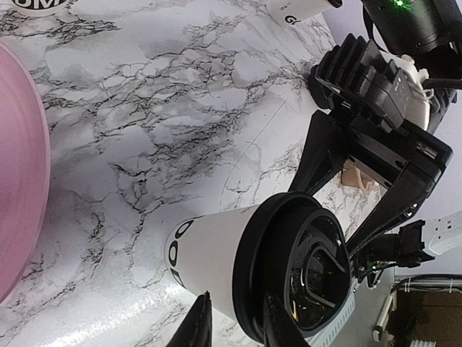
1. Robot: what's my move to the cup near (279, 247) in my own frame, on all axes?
About 1.9 cm to the right, 1.4 cm up and 2.2 cm forward.
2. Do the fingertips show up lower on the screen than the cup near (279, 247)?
Yes.
